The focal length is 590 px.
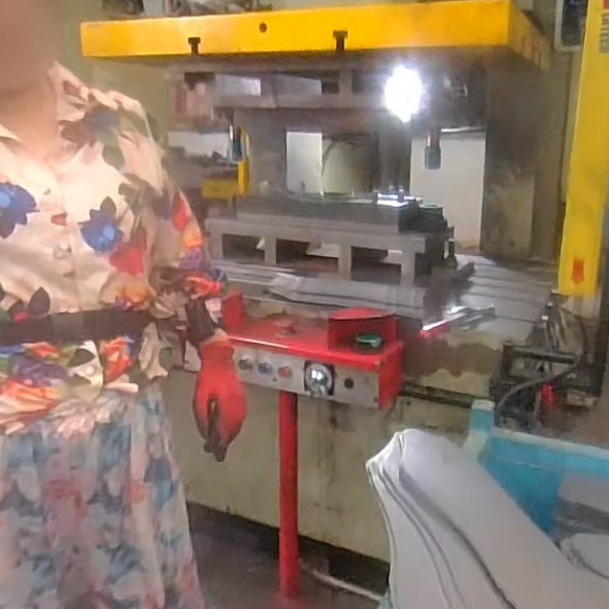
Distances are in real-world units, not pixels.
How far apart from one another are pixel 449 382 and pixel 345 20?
0.851 m

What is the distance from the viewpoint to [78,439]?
0.816 metres

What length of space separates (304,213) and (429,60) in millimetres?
566

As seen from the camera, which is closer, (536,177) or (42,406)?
(42,406)

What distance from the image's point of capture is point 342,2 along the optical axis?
132.1 cm

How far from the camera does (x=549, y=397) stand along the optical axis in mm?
2553

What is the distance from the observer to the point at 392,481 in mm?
902

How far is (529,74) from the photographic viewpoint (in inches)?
67.72

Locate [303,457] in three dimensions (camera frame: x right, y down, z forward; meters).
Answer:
(0.005, 0.396, 1.584)

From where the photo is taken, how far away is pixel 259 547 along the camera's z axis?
1.759 metres

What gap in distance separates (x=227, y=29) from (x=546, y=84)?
958 mm

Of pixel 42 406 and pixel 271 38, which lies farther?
pixel 271 38

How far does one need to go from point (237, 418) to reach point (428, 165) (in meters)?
0.988

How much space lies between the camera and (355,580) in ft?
5.063

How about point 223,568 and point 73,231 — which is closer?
point 73,231

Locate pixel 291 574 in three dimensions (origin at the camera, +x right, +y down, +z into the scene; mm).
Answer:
(-23, 670, 1534)

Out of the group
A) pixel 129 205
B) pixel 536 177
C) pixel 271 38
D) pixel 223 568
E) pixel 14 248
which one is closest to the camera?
pixel 14 248

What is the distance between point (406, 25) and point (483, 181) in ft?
2.605

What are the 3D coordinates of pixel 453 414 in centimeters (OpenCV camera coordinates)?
(34.7, 25.1, 134.5)

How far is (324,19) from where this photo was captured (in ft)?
4.355

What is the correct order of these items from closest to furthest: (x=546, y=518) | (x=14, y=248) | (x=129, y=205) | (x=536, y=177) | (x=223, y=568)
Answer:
(x=14, y=248) < (x=129, y=205) < (x=546, y=518) < (x=223, y=568) < (x=536, y=177)

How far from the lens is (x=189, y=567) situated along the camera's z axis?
3.374ft

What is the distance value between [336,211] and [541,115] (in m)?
0.720
